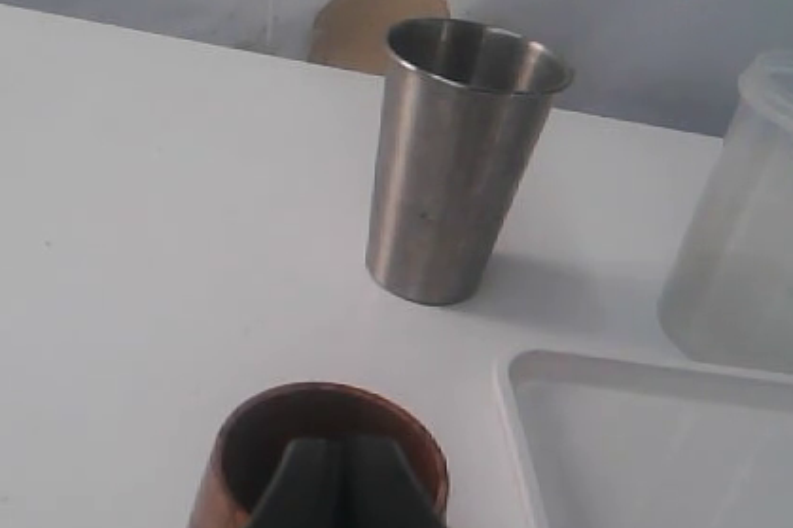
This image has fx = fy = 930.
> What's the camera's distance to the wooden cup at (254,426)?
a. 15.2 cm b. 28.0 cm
b. 28.0 cm
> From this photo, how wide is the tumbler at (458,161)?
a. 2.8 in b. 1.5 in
a. 2.8 in
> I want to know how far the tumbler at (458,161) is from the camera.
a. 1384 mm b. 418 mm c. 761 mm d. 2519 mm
b. 418 mm
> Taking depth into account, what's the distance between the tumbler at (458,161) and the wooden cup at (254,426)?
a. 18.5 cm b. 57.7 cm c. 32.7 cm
a. 18.5 cm
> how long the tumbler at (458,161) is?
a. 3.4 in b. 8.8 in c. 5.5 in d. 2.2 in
c. 5.5 in
